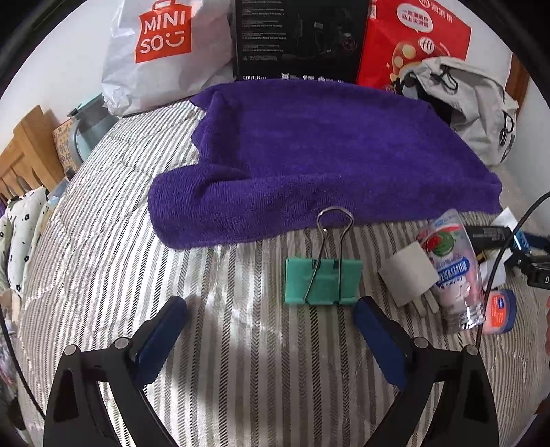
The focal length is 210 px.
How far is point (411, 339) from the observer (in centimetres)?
6.4

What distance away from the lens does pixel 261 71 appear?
10.81 inches

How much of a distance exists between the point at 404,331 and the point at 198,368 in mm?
103

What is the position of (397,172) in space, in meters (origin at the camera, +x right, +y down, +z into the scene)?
(0.121, -0.064, 0.171)

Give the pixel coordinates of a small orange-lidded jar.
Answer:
[500, 311]

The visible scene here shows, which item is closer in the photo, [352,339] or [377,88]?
[352,339]

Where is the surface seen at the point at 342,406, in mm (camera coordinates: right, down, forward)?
(37, 89, 81)

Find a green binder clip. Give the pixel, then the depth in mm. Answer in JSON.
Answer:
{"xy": [323, 281], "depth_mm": 108}

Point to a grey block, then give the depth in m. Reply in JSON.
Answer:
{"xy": [407, 272], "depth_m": 0.098}

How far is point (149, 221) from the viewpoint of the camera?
144 mm

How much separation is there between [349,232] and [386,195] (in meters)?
0.037

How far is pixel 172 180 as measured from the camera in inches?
4.06

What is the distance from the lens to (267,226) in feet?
0.408

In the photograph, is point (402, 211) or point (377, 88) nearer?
point (402, 211)

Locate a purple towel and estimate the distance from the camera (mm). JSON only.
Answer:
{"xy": [309, 151], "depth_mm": 179}

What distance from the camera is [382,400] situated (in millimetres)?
80

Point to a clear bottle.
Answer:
(454,272)

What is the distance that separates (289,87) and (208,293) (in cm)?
26.0

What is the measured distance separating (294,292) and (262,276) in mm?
22

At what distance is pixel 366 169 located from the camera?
0.556 feet

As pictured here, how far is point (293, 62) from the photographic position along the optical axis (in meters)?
0.259

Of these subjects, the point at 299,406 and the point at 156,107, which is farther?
the point at 156,107
